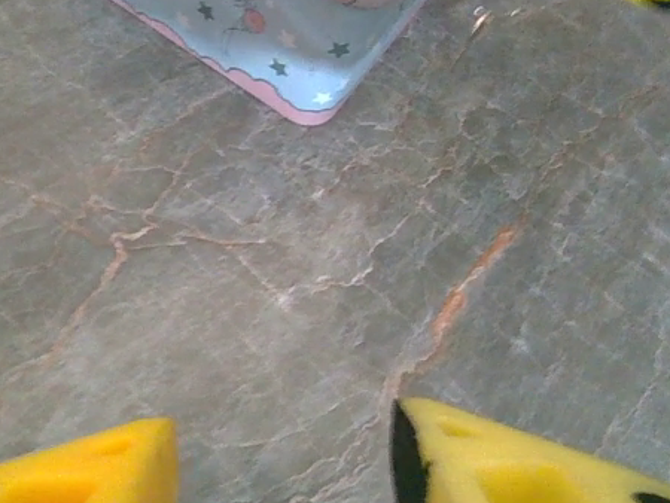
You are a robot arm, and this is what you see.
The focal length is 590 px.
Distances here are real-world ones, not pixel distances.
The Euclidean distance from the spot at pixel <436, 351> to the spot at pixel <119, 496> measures 13.6 cm.
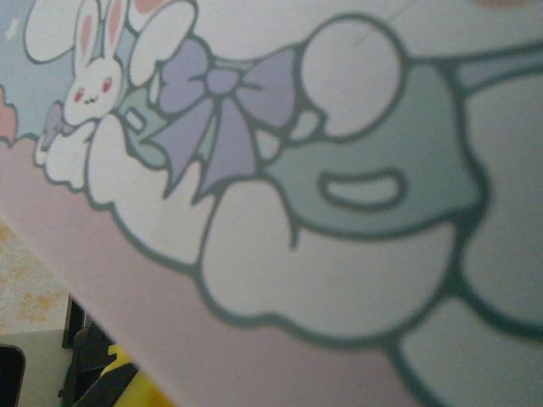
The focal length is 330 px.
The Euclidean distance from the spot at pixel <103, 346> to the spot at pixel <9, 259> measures 53.3 cm.
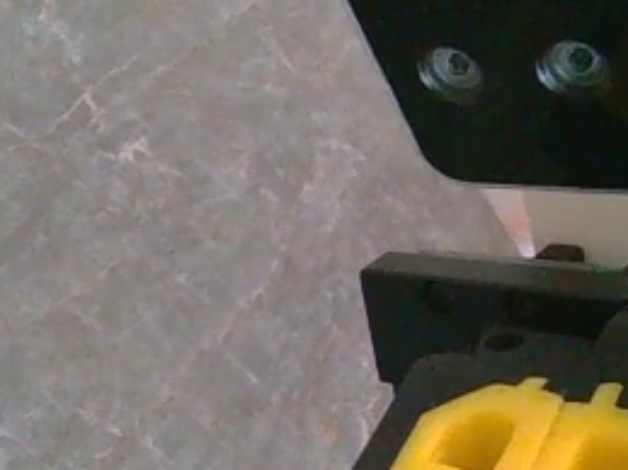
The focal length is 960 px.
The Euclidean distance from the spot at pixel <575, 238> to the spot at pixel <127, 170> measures 32.0 cm.
